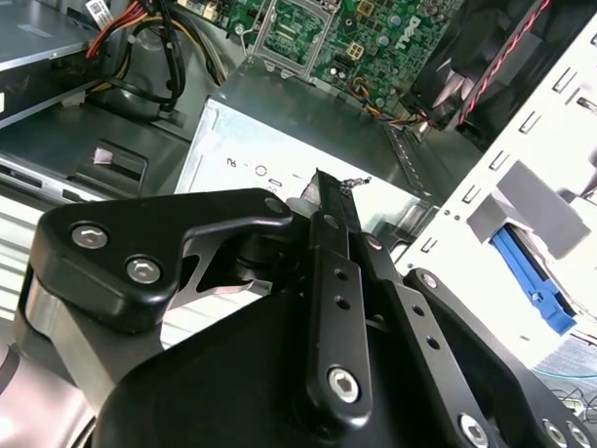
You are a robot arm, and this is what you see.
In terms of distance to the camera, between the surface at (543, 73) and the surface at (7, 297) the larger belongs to the surface at (7, 297).
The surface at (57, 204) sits 22.5 cm from the camera.
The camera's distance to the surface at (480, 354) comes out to 9.1 cm.
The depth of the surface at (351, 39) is 30.6 cm.
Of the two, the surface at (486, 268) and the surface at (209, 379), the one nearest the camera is the surface at (209, 379).
